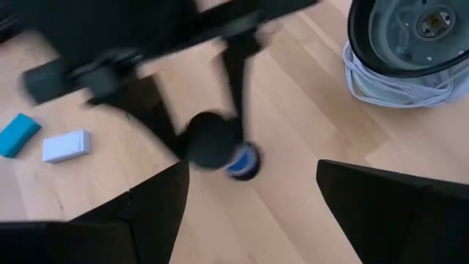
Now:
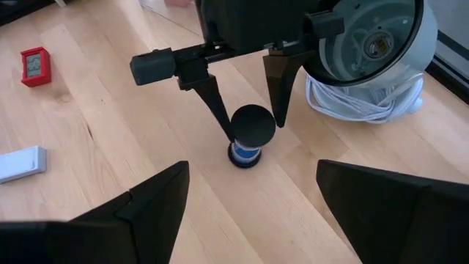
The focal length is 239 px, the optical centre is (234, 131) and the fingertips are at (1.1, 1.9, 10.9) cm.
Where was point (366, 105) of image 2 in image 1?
[422, 89]
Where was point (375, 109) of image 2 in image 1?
[434, 92]
